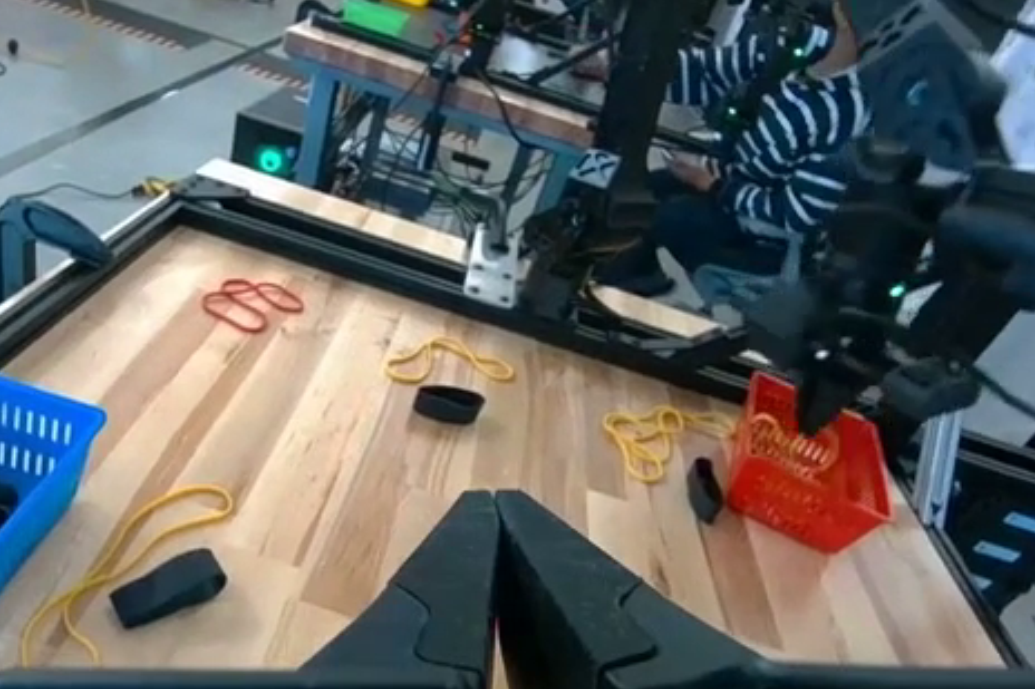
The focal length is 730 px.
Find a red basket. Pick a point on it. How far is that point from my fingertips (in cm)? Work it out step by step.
Where the fingertips would meet: pixel (499, 527), depth ≈ 11.0 cm
Red basket: pixel (821, 502), depth ≈ 53.1 cm
Forward = object depth − fingertip depth = 53.1 − 11.0 = 42.1 cm
Right of the fingertips ≈ 27.7 cm
Down from the fingertips ≈ 5.6 cm
Total distance = √(forward² + right² + down²) = √(42.1² + 27.7² + 5.6²) = 50.7 cm
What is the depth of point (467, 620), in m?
0.07
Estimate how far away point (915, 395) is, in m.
0.45
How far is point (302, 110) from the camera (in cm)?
225.1
